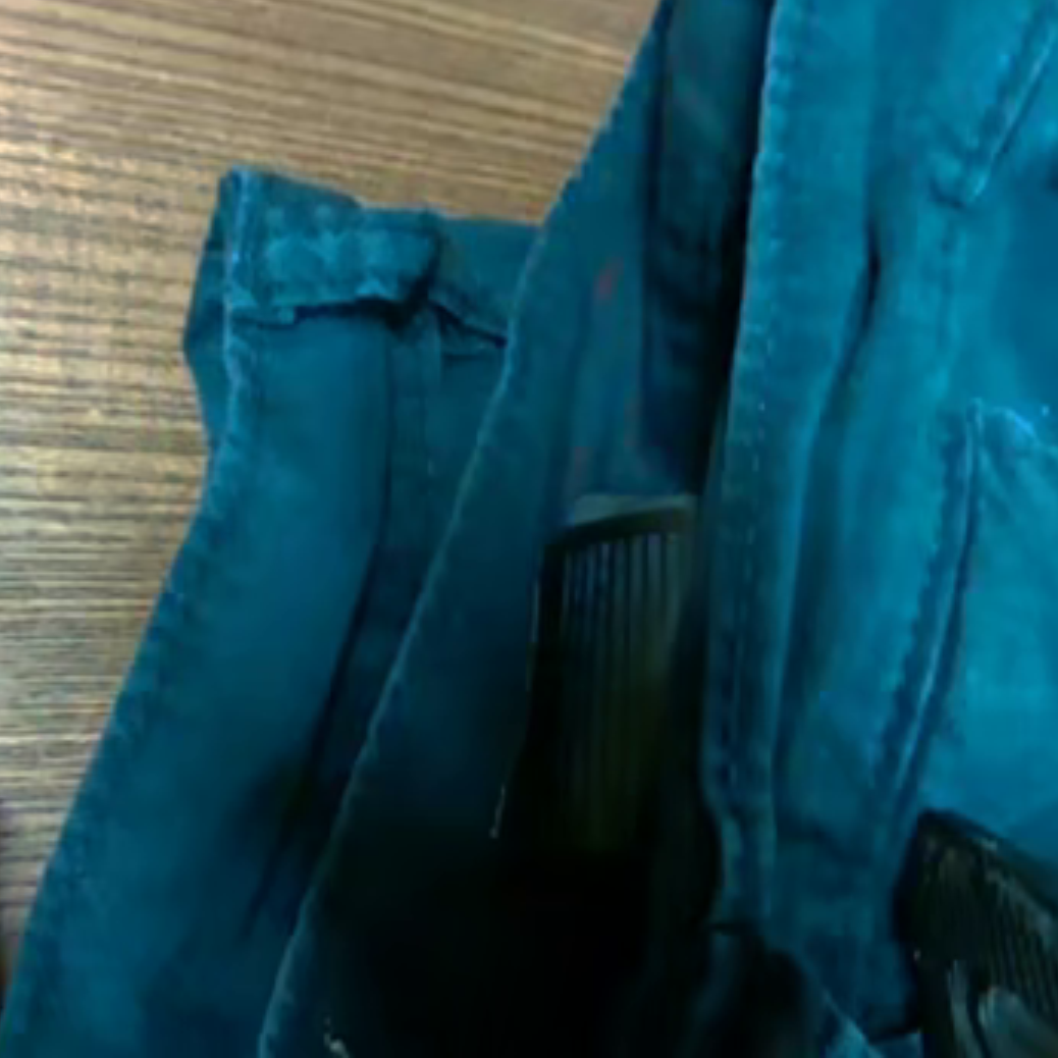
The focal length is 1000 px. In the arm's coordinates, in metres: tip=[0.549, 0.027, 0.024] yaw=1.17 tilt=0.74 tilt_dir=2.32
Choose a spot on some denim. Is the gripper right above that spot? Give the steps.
Denim: at (1035, 649)
Where the gripper would land: (348, 833)
Error right in the image: about 0.120 m
Error up in the image: about 0.026 m
Image right, in the arm's axes = (cos(yaw), sin(yaw)) = (cos(1.17), sin(1.17)) = (0.390, 0.921)
Image up, in the arm's axes = (-sin(yaw), cos(yaw)) = (-0.921, 0.390)
Move = error right * image right + error up * image up = 0.120 * (0.390, 0.921) + 0.026 * (-0.921, 0.390) = (0.023, 0.121) m
New position = tip + move = (0.549, 0.027) + (0.023, 0.121) = (0.572, 0.148) m
Distance to move = sqrt(0.023^2 + 0.121^2) = 0.123 m
Lined up (within 0.02 m)? 0.123 >= 0.02, so no
